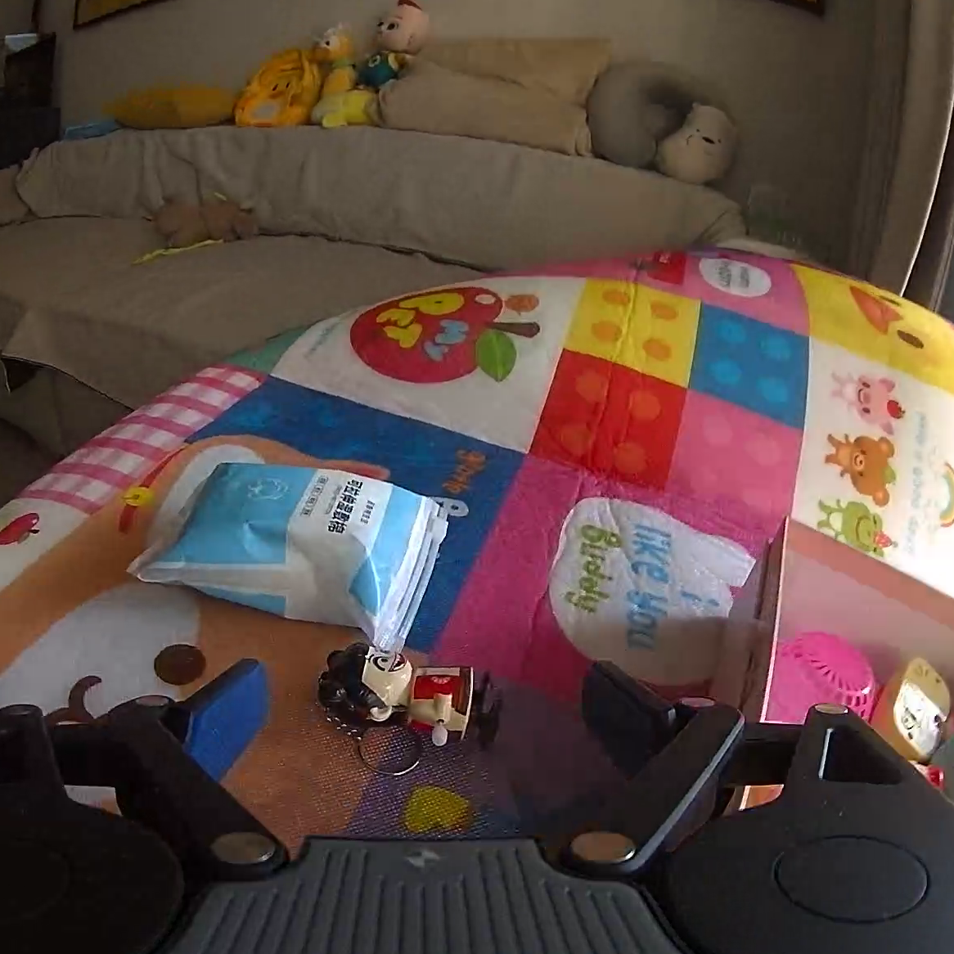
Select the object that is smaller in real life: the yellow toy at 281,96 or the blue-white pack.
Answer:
blue-white pack
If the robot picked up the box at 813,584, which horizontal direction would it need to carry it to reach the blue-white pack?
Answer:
left
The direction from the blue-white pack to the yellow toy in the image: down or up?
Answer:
up
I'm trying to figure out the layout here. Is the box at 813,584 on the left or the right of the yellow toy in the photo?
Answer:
right
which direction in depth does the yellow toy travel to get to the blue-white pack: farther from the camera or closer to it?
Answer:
closer
